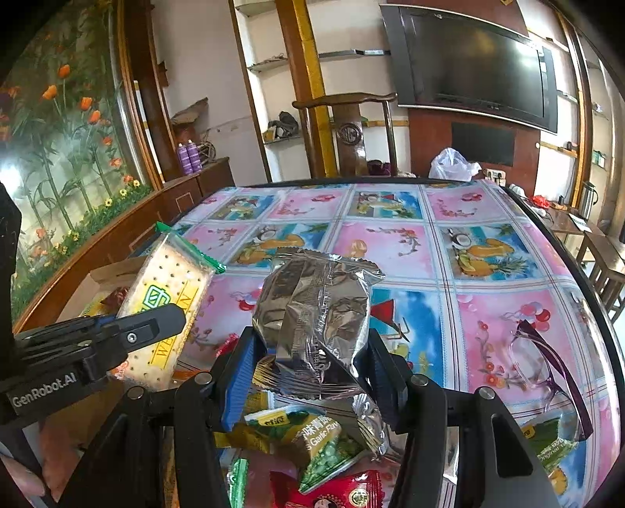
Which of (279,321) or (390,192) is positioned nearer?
(279,321)

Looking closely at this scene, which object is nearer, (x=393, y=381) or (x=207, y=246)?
(x=393, y=381)

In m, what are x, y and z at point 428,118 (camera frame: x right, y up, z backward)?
(0.730, 0.917, -1.111)

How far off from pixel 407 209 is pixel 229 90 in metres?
1.601

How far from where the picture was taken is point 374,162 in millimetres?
1321

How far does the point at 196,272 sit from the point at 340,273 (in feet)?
0.295

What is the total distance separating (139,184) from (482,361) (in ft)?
5.086

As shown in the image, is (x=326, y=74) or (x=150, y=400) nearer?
(x=150, y=400)

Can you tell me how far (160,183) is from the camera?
1167mm

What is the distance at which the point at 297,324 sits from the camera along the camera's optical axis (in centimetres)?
10.3

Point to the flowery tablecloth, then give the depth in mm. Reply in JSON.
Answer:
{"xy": [391, 242], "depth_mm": 308}

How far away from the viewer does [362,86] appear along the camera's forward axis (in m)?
1.106

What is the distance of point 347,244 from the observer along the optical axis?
1.055 ft

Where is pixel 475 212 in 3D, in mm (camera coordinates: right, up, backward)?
(282, 97, -326)

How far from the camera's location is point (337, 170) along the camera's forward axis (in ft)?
4.655

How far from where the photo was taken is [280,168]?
1496 mm

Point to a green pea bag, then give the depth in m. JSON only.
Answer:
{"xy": [313, 442], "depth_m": 0.113}

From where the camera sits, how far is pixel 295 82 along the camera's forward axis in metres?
1.086

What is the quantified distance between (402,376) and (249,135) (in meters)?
1.741
